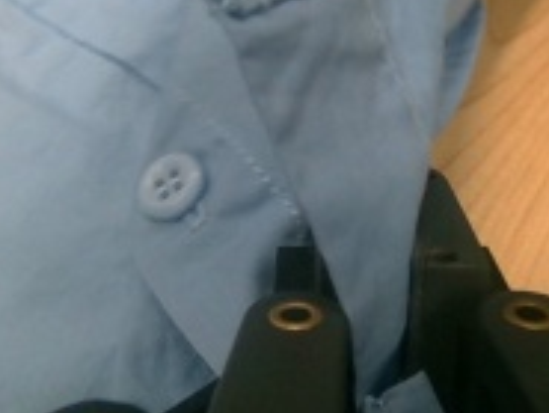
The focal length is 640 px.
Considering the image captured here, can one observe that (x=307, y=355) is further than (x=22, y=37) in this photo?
No

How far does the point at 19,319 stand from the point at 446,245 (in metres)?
0.073

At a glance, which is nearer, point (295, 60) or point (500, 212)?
point (295, 60)

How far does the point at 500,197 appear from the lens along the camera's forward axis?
150mm

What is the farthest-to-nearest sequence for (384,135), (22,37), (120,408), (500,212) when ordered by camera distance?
(22,37) → (500,212) → (384,135) → (120,408)

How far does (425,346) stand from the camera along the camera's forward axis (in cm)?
7.8

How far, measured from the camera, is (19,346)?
107mm

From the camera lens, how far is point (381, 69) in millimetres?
107

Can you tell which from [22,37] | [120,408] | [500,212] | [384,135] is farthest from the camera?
[22,37]

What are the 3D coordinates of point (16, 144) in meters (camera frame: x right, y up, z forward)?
(-0.057, 0.014, 0.144)

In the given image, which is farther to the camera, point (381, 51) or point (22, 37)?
point (22, 37)

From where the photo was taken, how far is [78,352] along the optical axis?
0.107 m

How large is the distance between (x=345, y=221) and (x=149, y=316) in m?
0.041

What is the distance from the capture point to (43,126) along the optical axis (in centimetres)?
14.8

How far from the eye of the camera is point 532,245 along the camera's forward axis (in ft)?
0.471

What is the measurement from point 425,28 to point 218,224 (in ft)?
0.166

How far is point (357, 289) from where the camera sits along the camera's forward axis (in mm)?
85

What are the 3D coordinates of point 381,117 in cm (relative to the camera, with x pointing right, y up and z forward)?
(1.7, 1.4, 10.2)

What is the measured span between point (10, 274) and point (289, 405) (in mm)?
77

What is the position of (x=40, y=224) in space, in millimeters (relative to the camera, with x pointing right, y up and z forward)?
(-45, -3, 128)

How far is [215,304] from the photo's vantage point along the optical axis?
10.1 centimetres

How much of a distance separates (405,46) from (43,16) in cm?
10.7
